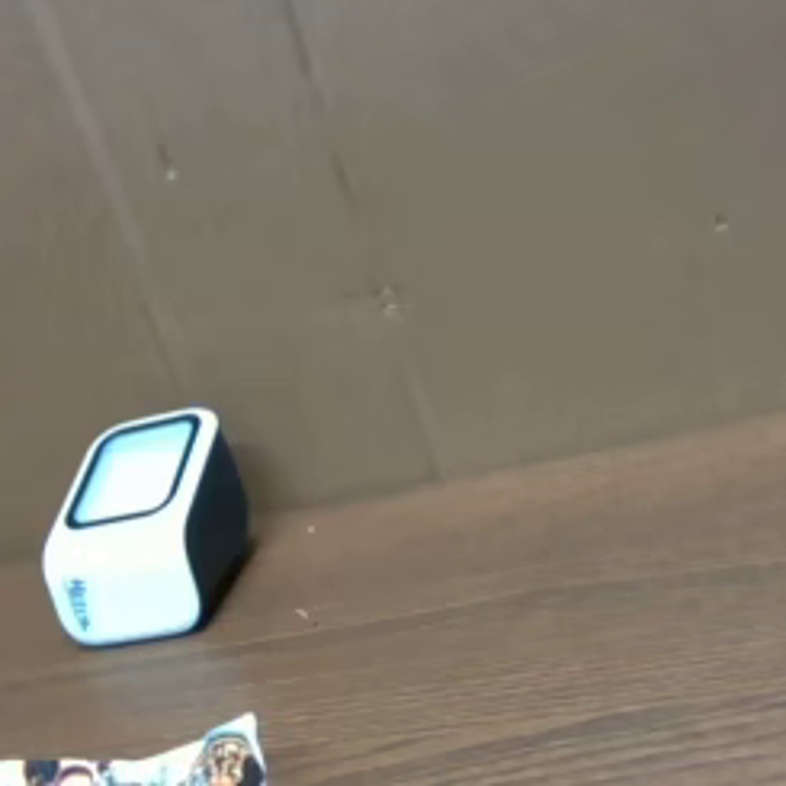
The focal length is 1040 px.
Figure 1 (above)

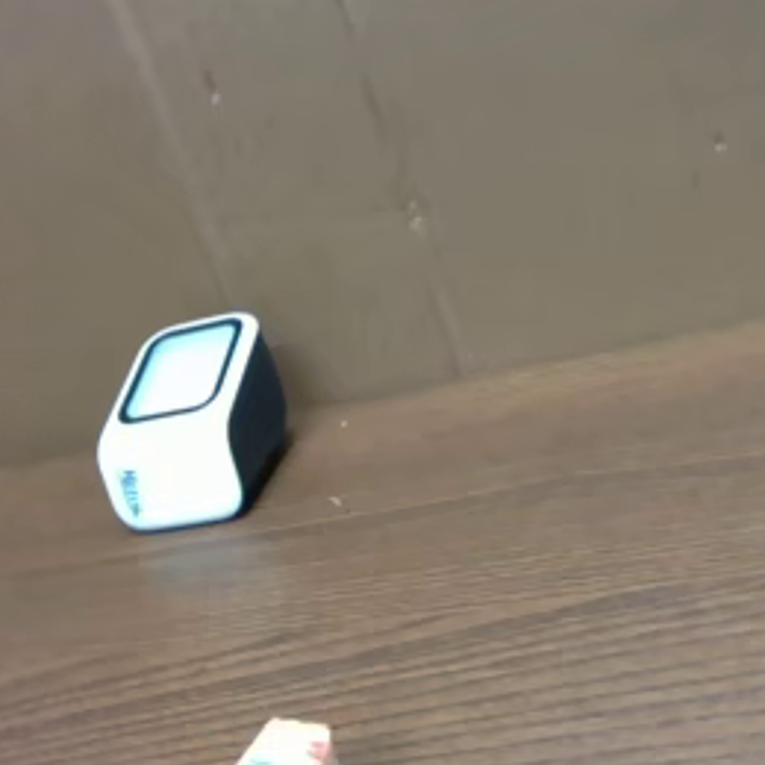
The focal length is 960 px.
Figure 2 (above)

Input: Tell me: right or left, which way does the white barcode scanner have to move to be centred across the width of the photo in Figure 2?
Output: right
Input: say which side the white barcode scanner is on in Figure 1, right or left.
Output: left
